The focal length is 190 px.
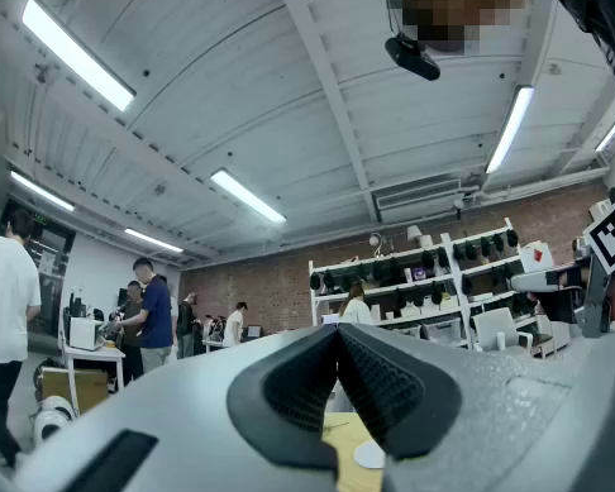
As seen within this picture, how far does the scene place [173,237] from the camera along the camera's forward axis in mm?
3990

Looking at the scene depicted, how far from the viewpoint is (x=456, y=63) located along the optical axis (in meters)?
0.907

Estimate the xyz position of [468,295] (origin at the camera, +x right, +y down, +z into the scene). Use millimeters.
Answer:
(2015, 687, 1908)

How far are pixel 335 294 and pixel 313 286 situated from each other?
1.304 feet

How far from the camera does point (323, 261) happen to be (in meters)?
3.667

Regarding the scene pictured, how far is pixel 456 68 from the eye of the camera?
949 mm

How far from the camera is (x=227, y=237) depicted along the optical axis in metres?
4.222

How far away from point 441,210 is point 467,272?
50.97 inches

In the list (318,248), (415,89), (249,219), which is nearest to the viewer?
(415,89)

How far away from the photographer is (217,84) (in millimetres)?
1256

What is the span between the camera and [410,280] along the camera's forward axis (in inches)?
91.32

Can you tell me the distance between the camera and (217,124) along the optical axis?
164.7 centimetres

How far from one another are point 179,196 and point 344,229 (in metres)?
2.877

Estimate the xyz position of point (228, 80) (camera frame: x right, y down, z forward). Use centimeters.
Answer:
(-71.6, -134.6, 124.0)

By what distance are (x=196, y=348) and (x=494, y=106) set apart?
5182mm

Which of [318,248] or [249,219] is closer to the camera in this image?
[249,219]

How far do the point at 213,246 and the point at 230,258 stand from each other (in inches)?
23.50

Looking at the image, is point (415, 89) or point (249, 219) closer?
point (415, 89)

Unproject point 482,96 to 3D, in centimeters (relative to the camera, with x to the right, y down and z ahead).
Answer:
(173.3, -151.4, 110.3)

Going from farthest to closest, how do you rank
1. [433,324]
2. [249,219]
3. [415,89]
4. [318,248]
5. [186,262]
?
1. [186,262]
2. [318,248]
3. [249,219]
4. [433,324]
5. [415,89]

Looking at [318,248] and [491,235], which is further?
[318,248]

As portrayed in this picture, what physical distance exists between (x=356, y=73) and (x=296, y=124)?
746 mm

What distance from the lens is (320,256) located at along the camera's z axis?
12.191 ft
